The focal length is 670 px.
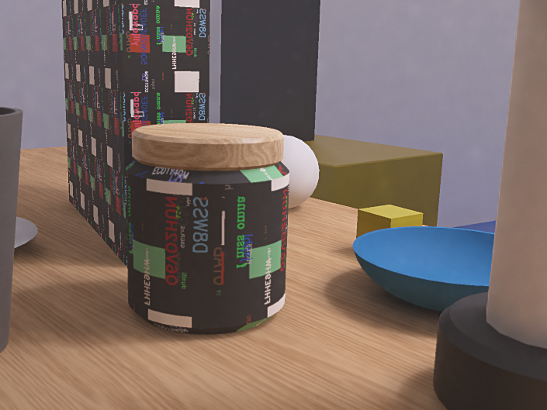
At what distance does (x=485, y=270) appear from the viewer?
16.46 inches

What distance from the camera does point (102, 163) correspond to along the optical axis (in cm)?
46.8

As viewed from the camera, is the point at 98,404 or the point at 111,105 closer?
the point at 98,404

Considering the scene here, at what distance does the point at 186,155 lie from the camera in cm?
30.6

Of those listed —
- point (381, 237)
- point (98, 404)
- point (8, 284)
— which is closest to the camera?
point (98, 404)

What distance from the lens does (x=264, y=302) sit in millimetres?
333

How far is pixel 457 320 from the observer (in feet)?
0.864

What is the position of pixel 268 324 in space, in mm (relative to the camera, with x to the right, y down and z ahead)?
(-3, 62, 343)

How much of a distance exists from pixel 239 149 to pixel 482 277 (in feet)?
0.630

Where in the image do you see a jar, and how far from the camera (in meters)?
(206, 226), 0.310 meters

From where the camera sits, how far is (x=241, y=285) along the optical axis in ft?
1.054

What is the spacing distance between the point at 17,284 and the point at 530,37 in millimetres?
306

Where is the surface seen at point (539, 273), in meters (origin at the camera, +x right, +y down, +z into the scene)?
(0.094, 0.024, 0.236)

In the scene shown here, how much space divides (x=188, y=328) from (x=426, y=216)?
192.2 cm

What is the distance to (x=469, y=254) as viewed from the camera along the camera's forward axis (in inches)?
16.94

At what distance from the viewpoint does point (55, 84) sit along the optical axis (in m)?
2.624

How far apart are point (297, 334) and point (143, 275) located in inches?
3.22

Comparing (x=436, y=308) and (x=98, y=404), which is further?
(x=436, y=308)
